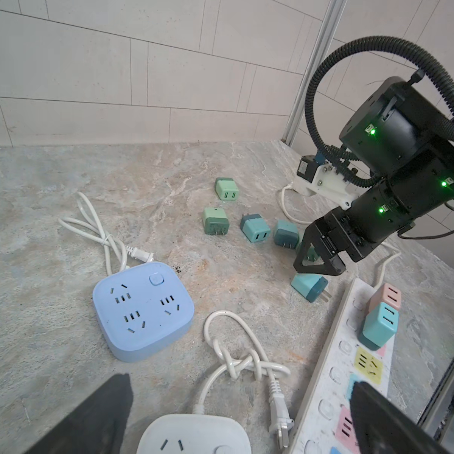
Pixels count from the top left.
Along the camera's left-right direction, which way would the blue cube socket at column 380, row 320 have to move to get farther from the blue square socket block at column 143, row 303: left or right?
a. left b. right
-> b.
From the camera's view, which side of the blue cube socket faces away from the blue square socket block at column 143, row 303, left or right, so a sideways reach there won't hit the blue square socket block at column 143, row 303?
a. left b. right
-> b.
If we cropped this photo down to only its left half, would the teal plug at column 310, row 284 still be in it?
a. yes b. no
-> b.
